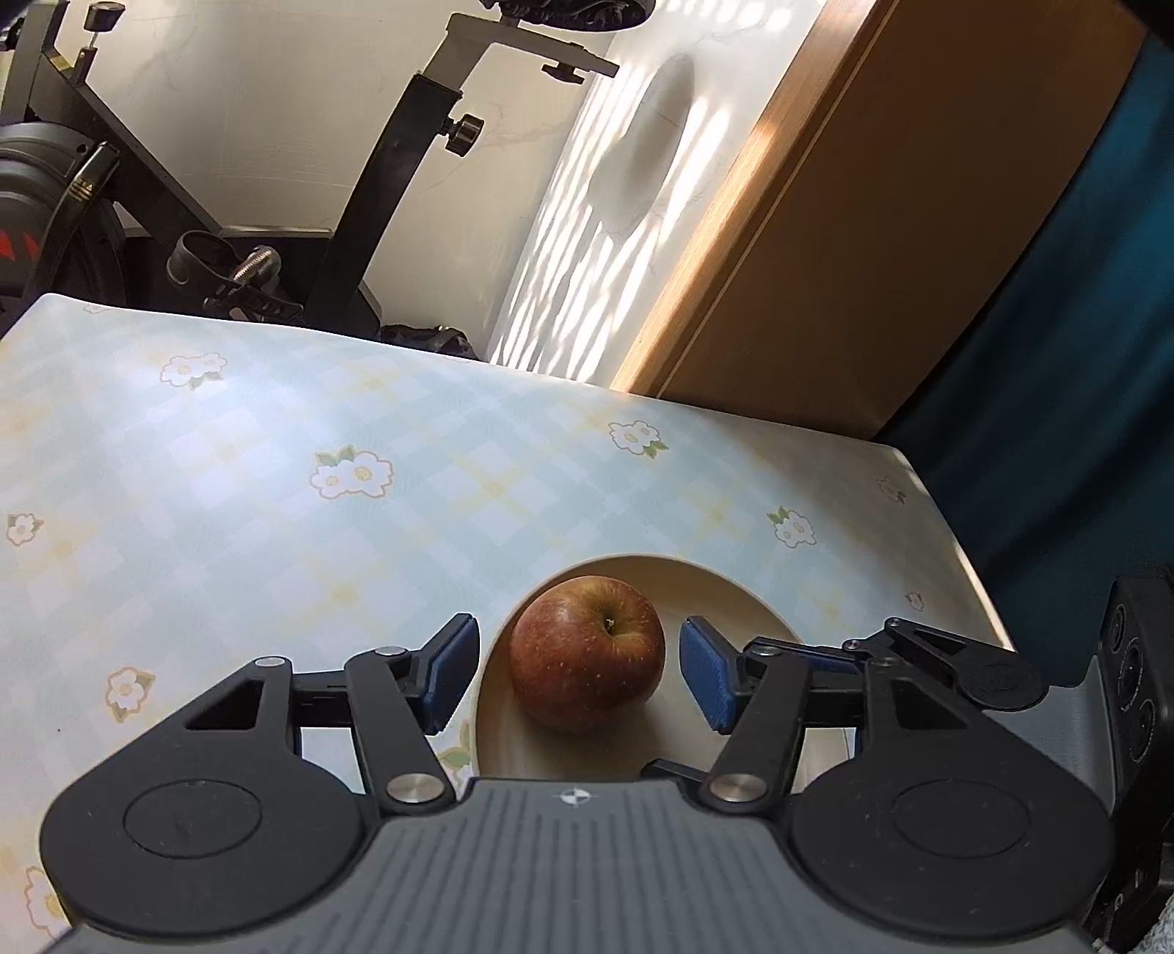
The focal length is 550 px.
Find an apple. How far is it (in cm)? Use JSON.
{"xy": [588, 643], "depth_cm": 16.5}
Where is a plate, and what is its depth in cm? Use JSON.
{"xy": [511, 746], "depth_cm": 20.4}
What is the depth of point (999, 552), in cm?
48.5
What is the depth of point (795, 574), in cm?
34.9
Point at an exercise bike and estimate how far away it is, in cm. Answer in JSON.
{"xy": [152, 260], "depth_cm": 53.6}
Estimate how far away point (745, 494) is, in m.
0.389
